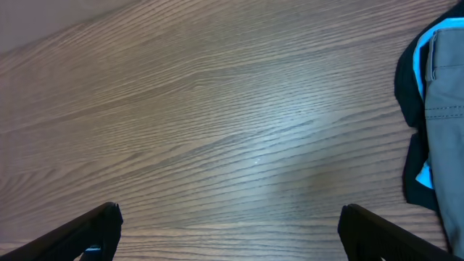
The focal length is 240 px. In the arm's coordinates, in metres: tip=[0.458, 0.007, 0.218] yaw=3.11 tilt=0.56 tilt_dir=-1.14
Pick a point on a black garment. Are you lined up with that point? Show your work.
Black garment: pixel (406, 83)
Where the gripper would land: (275, 166)
Error right in the picture: about 0.151 m
Error up in the picture: about 0.100 m
Picture right, in the arm's axes = (cos(yaw), sin(yaw)) = (cos(3.11), sin(3.11)) = (-1.000, 0.032)
Picture up, in the arm's axes = (-sin(yaw), cos(yaw)) = (-0.032, -1.000)
Move = error right * picture right + error up * picture up = 0.151 * (-1.000, 0.032) + 0.100 * (-0.032, -1.000) = (-0.154, -0.095) m
Goal = tip + move = (0.458, 0.007) + (-0.154, -0.095) = (0.304, -0.088) m
Length of the move = sqrt((-0.154)^2 + (-0.095)^2) = 0.181 m
Lined up (within 0.02 m)? 0.181 >= 0.02, so no
